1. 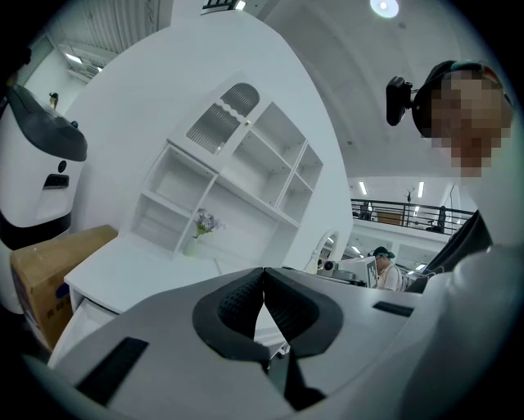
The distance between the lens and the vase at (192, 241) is 27 in.
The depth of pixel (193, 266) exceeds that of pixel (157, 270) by 9 in.
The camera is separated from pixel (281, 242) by 41 in.
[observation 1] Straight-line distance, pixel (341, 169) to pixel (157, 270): 93 in.
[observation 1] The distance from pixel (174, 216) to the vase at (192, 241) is 8 in.
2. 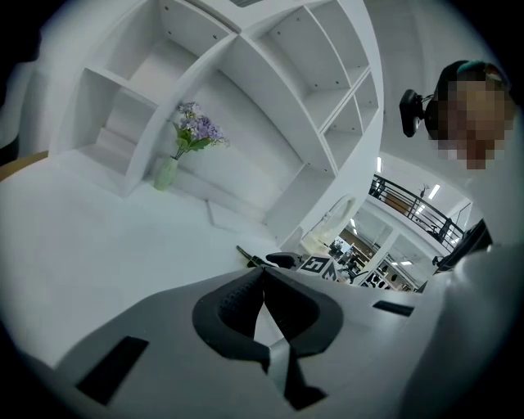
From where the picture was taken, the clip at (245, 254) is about 17 in away.
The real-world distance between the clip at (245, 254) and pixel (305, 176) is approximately 24 in.
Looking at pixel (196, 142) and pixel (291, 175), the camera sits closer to pixel (196, 142).
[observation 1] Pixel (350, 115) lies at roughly 120 in from the camera.
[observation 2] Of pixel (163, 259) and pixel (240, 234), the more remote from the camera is pixel (240, 234).
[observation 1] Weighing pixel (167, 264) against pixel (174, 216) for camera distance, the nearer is pixel (167, 264).
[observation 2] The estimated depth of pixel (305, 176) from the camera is 30 in.
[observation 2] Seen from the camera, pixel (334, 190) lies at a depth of 46 in.
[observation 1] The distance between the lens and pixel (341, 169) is 69 in.
